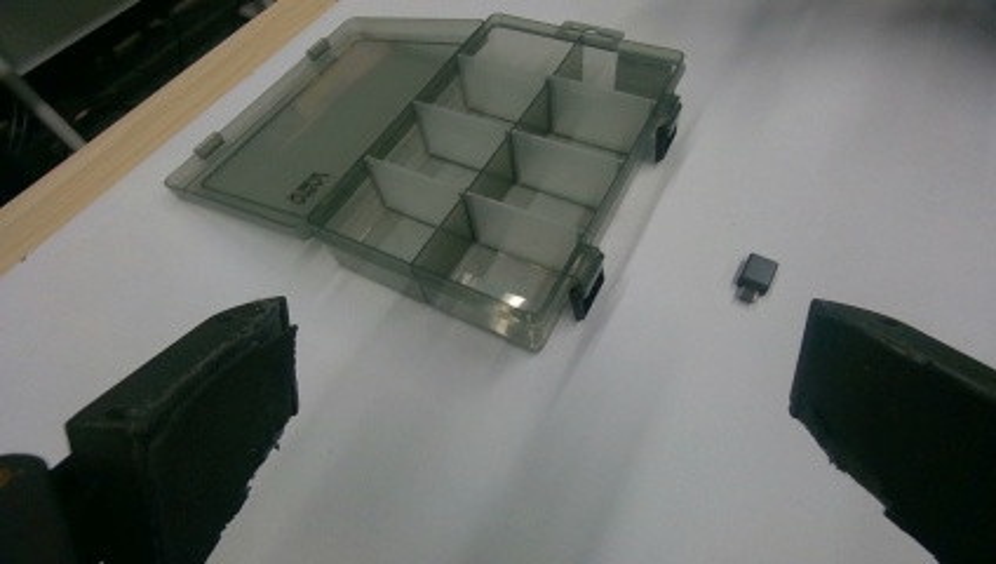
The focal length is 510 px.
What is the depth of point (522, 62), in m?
0.34
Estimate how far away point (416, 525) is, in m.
0.21
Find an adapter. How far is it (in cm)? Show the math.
Pixel: (759, 276)
Opposite edges: (744, 302), (763, 256)
Size in the image = √((763 - 744)² + (302 - 256)²) = 50 px
Real size ≈ 2.6 cm
Distance = focal length · real size / size in the image = 510 · 2.6 / 50 = 26.5 cm
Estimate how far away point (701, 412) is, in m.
0.23
